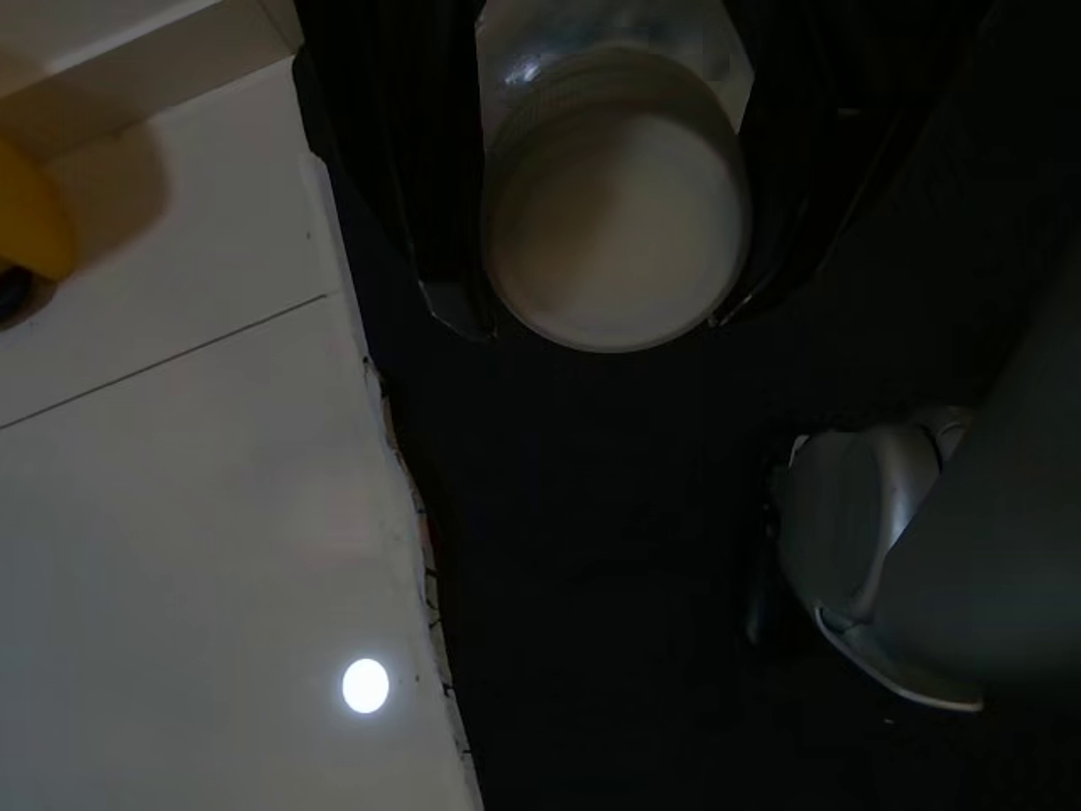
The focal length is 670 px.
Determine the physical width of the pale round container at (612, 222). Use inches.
The breadth of the pale round container at (612, 222) is about 1.3 inches.
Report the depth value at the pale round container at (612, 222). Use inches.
From the viewpoint of this photo, the pale round container at (612, 222) is 3.3 inches away.
